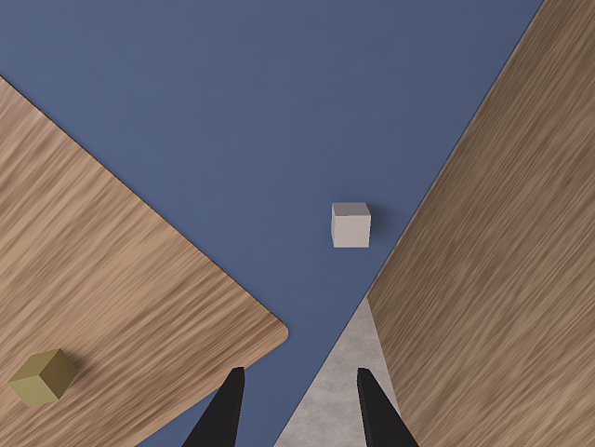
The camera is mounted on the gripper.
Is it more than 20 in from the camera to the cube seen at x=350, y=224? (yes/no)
no

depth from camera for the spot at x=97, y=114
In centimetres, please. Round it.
22

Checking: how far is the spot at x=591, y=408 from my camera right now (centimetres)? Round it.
38

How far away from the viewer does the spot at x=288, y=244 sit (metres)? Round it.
0.25

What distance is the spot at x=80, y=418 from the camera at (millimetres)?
327

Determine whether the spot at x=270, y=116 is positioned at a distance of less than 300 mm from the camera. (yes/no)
yes

